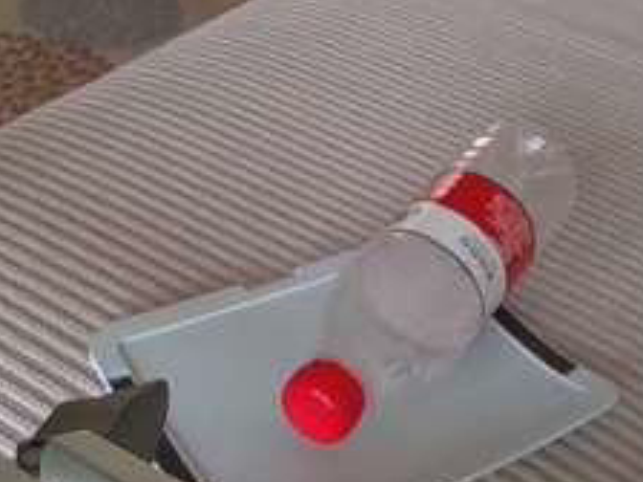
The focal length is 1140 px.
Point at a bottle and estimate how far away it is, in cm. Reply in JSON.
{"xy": [423, 288], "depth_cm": 49.1}
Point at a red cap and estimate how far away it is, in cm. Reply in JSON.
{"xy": [325, 400], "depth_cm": 45.2}
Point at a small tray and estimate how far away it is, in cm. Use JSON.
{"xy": [231, 345], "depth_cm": 51.7}
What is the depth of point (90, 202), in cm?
60.5
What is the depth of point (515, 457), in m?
0.473
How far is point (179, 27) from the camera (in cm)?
171.8
